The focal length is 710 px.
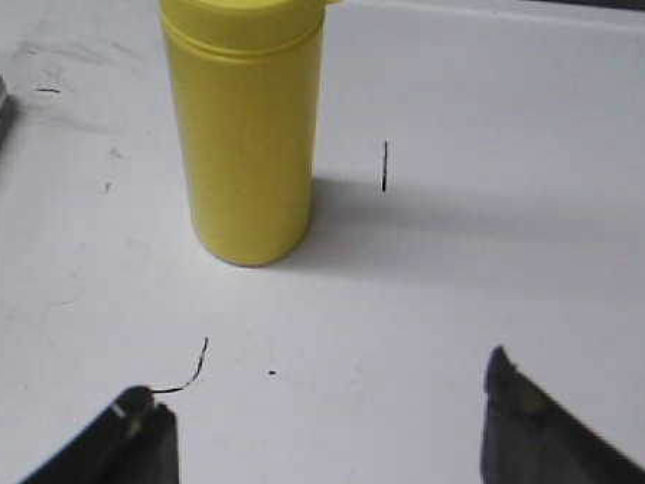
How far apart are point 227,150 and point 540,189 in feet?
0.672

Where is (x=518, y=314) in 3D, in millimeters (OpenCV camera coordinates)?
(100, 37, 366)

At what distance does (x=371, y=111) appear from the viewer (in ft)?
1.447

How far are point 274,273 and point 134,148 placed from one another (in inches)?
4.65

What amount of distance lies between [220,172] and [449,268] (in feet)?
0.461

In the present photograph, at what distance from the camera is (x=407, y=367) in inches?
13.62

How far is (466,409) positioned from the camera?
336mm

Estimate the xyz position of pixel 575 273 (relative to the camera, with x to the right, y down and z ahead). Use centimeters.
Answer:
(13.5, 1.7, 38.3)

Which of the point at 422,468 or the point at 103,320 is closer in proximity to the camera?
the point at 422,468

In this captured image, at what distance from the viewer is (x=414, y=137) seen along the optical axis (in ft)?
1.414

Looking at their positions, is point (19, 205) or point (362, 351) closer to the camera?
point (362, 351)

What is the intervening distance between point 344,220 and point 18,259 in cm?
17.2

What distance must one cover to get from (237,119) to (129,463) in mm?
200

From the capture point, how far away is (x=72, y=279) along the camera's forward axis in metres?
0.360

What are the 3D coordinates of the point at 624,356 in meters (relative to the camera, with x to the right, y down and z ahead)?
(0.149, 0.056, 0.357)

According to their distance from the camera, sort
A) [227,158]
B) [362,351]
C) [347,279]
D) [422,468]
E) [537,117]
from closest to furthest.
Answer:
[227,158]
[422,468]
[362,351]
[347,279]
[537,117]

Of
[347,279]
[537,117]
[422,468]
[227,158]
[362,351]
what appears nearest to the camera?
[227,158]

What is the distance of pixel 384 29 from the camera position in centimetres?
48.4

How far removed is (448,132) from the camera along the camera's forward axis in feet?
1.427

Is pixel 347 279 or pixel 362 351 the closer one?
pixel 362 351

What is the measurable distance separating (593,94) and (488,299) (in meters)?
0.177

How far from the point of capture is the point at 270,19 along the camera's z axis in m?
0.240

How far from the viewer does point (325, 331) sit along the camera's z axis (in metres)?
0.354
